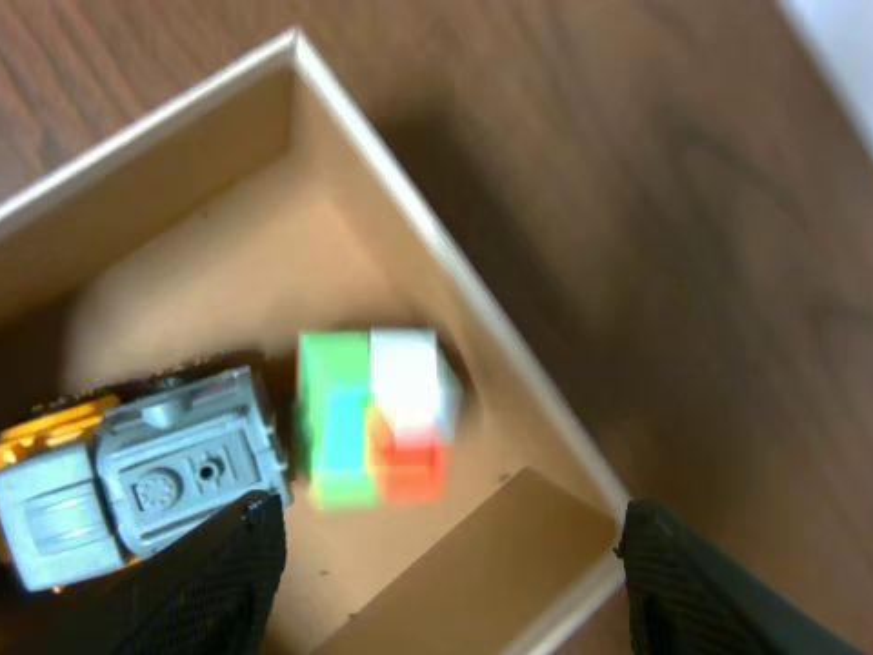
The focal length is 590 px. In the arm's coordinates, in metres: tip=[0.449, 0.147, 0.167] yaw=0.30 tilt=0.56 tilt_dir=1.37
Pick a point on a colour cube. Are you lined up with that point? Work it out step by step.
Colour cube: pixel (379, 393)
Where the gripper would land: (354, 442)
Offset right in the picture: about 0.009 m
Offset up in the picture: about 0.017 m
Picture right, in the arm's axes = (cos(yaw), sin(yaw)) = (cos(0.30), sin(0.30)) = (0.955, 0.296)
Picture up, in the arm's axes = (-sin(yaw), cos(yaw)) = (-0.296, 0.955)
Move = offset right * picture right + offset up * picture up = 0.009 * (0.955, 0.296) + 0.017 * (-0.296, 0.955) = (0.004, 0.019) m
Goal = tip + move = (0.449, 0.147) + (0.004, 0.019) = (0.453, 0.166) m
Distance to move = sqrt(0.004^2 + 0.019^2) = 0.019 m
Lined up (within 0.02 m)? 0.019 < 0.02, so yes
